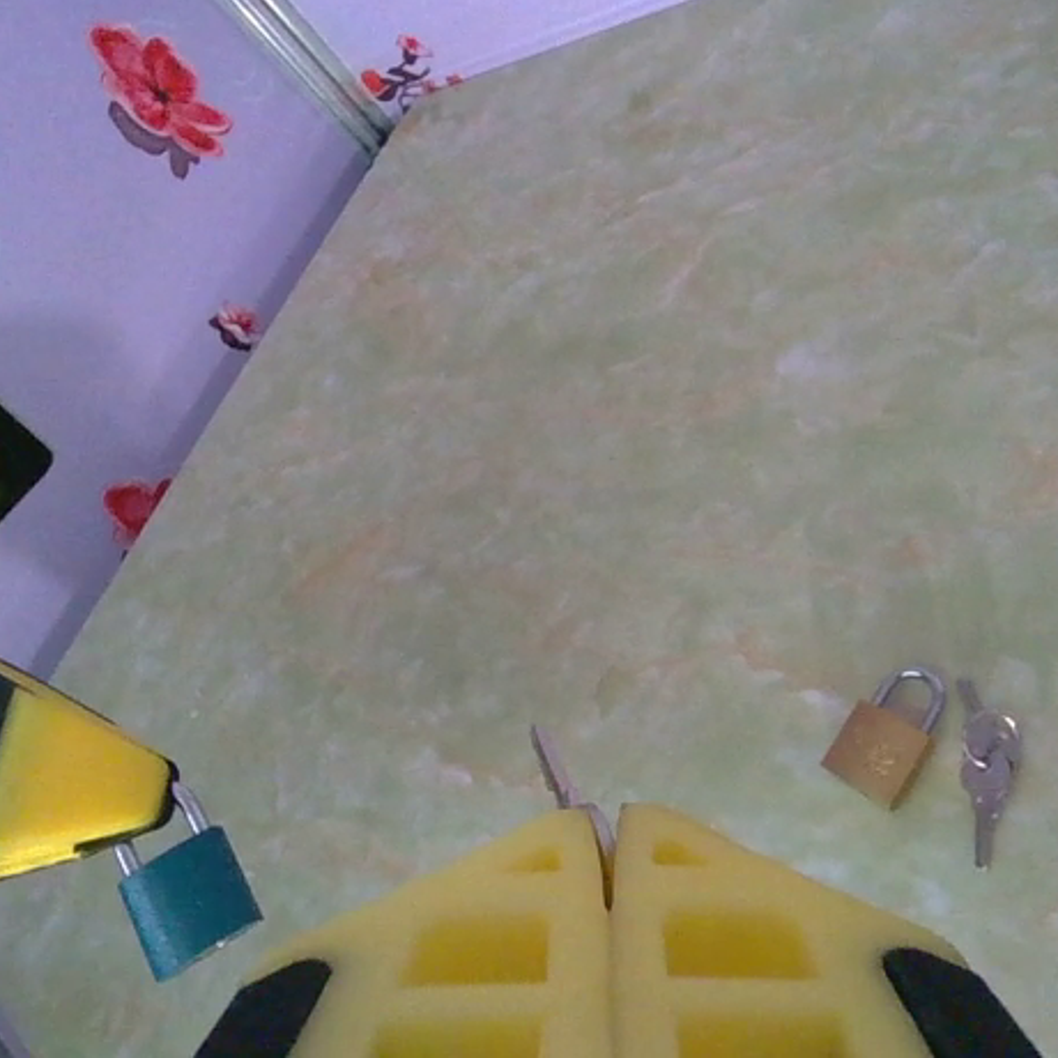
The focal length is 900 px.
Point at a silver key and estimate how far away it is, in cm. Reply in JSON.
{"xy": [987, 780], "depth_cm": 25.2}
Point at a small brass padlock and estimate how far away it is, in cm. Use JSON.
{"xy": [882, 748], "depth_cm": 26.5}
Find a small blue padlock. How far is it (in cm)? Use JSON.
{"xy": [192, 902], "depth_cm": 20.0}
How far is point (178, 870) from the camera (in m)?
0.203
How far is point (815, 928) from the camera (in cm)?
6.6
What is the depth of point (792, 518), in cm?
33.6
